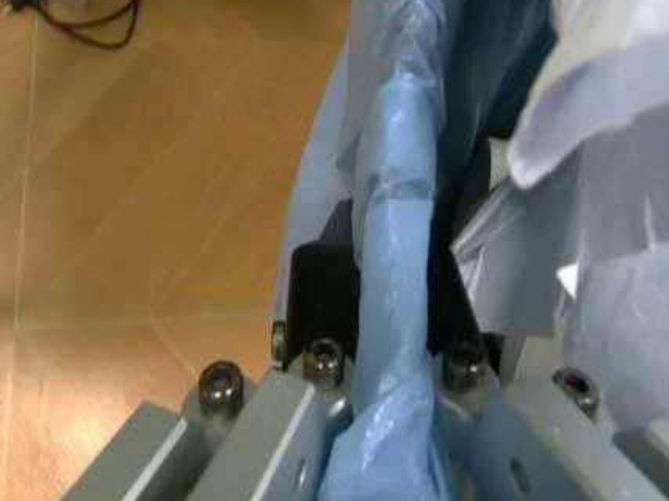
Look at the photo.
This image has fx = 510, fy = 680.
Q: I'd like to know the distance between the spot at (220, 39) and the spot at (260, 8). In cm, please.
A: 9.5 centimetres.
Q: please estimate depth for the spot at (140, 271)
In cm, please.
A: 81.1 centimetres.
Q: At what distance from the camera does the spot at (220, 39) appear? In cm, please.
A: 93.0 centimetres.
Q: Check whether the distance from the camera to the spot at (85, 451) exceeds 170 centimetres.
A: No.
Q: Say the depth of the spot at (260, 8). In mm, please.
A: 962 millimetres.
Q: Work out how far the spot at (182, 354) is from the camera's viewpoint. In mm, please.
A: 800 millimetres.
